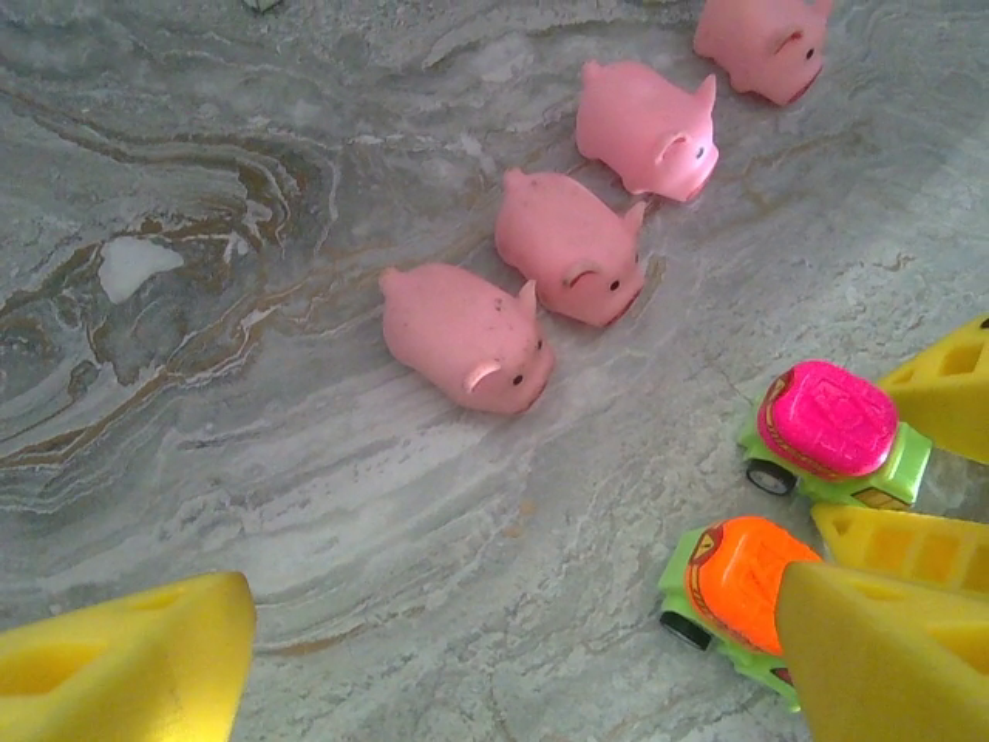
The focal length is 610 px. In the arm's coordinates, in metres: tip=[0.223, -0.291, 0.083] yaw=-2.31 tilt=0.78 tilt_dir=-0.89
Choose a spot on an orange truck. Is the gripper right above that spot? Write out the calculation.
Orange truck: pixel (740, 580)
Where the gripper would land: (472, 590)
Offset right in the image ≈ 0.055 m
Offset up in the image ≈ 0.002 m
Image right, in the arm's axes = (cos(yaw), sin(yaw)) = (cos(-2.31), sin(-2.31)) = (-0.674, -0.739)
Image up, in the arm's axes = (-sin(yaw), cos(yaw)) = (0.739, -0.674)
Move = offset right × image right + offset up × image up = 0.055 × (-0.674, -0.739) + 0.002 × (0.739, -0.674) = (-0.036, -0.042) m
New position = tip + move = (0.223, -0.291) + (-0.036, -0.042) = (0.187, -0.333) m
Distance to move = √((-0.036)² + (-0.042)²) = 0.055 m
Lined up (within 0.02 m)? 0.055 ≥ 0.02, so no
